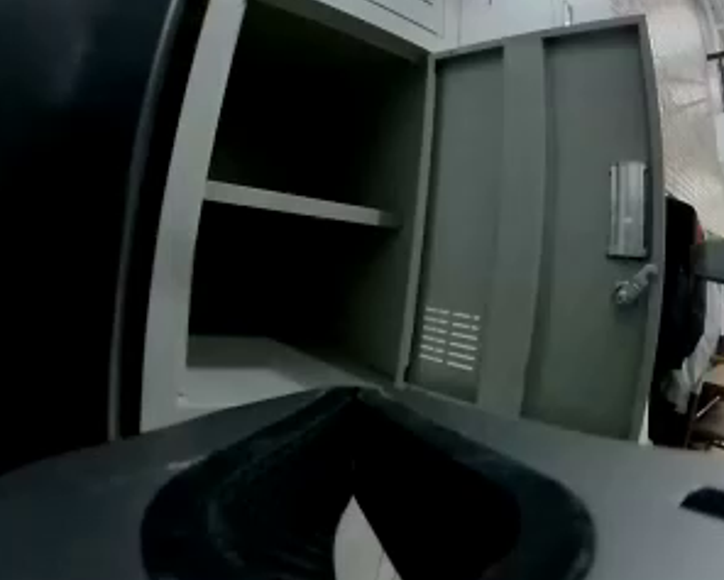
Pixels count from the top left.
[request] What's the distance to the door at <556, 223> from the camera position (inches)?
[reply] About 12.6 inches
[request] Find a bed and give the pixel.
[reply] Not in this picture
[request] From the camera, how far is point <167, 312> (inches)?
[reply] About 11.4 inches
